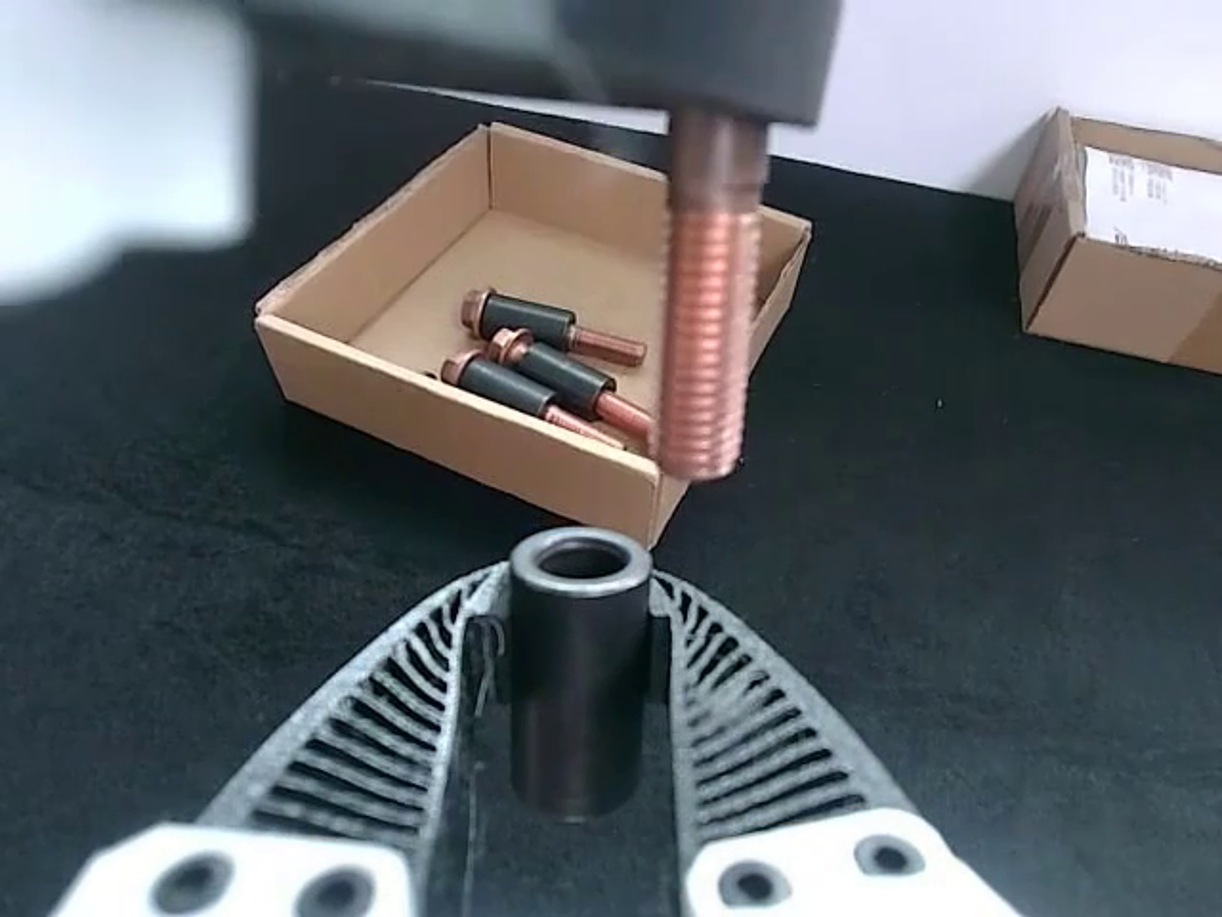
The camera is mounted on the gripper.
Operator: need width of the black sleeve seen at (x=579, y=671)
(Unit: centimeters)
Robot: 1.9 cm
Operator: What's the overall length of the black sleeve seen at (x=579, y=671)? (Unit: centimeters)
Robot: Probably 4.1 cm.
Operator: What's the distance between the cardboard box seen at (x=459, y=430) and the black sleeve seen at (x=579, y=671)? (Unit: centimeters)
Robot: They're about 18.3 cm apart.
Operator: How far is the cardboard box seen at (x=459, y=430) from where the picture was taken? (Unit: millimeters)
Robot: Close to 291 mm.
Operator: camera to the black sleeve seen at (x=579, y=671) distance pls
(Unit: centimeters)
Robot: Around 11.6 cm.
